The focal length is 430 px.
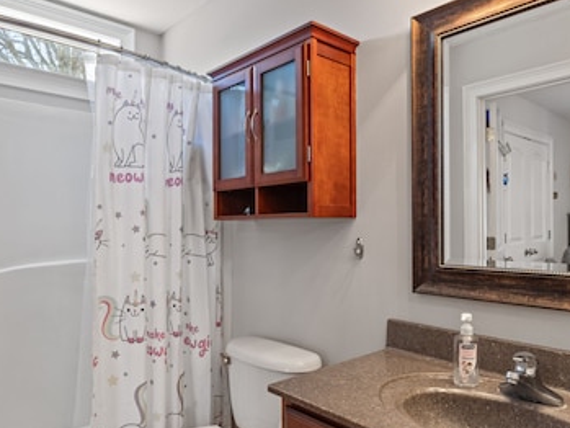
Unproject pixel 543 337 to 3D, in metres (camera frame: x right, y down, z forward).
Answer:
(0.68, 0.33, 1.15)

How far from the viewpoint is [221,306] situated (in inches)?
83.5

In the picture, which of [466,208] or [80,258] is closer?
[466,208]

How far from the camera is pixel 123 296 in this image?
5.66 feet

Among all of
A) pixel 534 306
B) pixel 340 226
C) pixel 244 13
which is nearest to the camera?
pixel 534 306

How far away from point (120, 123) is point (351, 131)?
3.13ft

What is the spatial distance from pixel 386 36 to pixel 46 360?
2170mm

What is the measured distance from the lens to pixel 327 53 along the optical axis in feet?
4.98

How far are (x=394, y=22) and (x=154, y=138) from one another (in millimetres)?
1055

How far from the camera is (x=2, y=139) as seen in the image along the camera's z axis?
207cm

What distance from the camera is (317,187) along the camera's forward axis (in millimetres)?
1473

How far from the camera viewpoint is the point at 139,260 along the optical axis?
177 centimetres

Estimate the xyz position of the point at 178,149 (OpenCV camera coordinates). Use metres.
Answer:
(-0.48, -0.29, 1.93)

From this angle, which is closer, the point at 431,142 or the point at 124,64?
the point at 431,142

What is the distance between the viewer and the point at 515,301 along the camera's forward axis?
1.18 m

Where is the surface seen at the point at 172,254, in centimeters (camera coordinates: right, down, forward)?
(-51, 18, 189)

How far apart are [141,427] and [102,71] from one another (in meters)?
1.49

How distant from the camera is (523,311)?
3.91 feet

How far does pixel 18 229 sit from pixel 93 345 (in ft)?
2.79

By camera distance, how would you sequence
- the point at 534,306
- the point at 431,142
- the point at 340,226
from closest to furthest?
the point at 534,306 < the point at 431,142 < the point at 340,226

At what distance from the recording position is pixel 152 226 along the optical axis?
1.84 meters

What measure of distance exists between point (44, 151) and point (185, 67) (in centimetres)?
89

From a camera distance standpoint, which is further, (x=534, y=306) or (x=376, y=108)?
(x=376, y=108)
